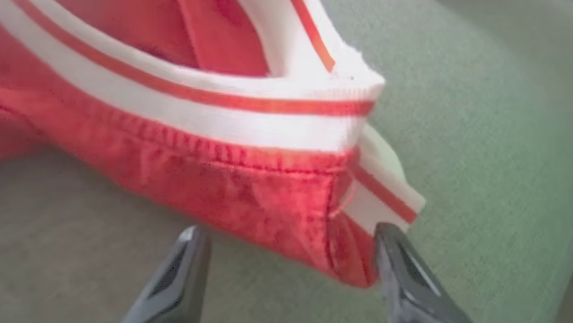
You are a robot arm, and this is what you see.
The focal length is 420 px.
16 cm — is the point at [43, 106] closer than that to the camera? yes
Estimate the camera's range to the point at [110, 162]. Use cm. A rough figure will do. 12 cm
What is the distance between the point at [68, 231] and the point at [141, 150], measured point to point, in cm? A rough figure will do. 4 cm
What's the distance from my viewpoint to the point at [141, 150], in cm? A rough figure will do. 11 cm
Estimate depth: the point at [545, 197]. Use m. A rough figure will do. 0.23 m
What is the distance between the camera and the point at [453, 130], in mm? 225 mm
